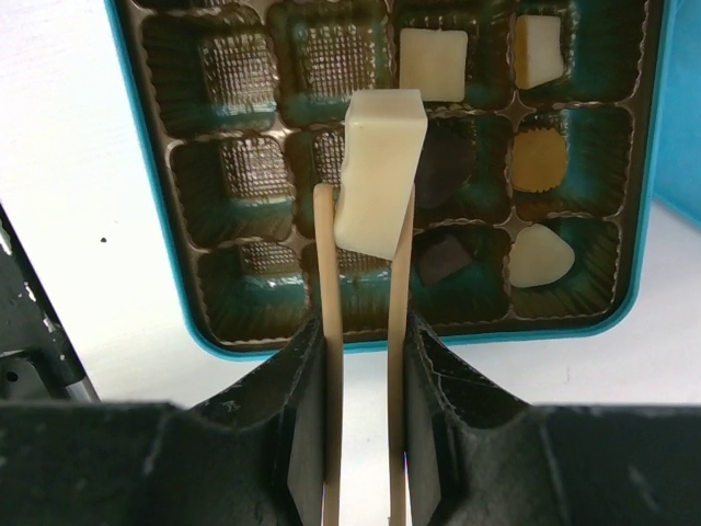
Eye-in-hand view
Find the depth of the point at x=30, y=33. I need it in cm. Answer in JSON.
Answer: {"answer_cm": 22.1}
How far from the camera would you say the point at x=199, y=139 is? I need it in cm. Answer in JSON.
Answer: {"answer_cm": 17.9}
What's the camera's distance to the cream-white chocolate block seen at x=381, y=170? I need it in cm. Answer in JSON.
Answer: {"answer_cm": 10.2}
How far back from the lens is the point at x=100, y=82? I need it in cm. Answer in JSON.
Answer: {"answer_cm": 22.7}
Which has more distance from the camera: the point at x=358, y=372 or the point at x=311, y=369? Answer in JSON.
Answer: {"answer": "point at x=358, y=372"}
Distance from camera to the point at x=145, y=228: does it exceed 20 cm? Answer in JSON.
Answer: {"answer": true}
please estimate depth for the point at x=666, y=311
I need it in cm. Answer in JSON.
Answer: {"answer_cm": 25.0}
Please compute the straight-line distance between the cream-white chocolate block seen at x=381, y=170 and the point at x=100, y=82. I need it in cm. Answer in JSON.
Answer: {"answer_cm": 18.7}
